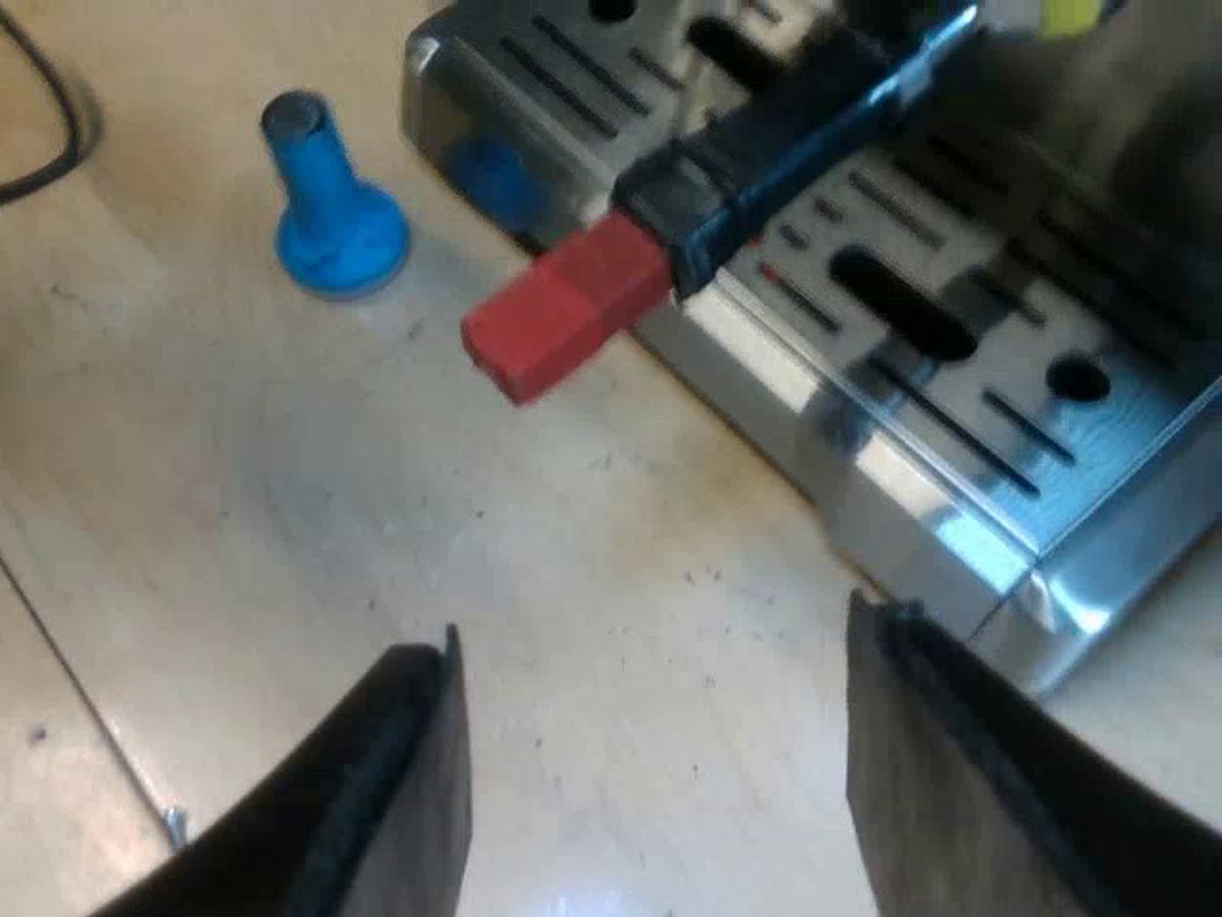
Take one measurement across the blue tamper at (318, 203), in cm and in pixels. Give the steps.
Physical size ≈ 7.4 cm
Edges: (262, 123), (377, 288)
Size in the image = √((377 − 262)² + (288 − 123)²) = 201 px
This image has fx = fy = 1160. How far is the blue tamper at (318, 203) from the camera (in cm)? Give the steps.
Distance from the camera = focal length × physical size ÷ size in the image = 1160 × 7.4 ÷ 201 = 42.7 cm
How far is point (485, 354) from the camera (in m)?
0.259
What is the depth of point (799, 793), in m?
0.358
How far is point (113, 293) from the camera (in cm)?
46.2
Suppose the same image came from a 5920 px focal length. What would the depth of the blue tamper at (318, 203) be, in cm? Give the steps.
Distance from the camera = focal length × physical size ÷ size in the image = 5920 × 7.4 ÷ 201 = 218.0 cm
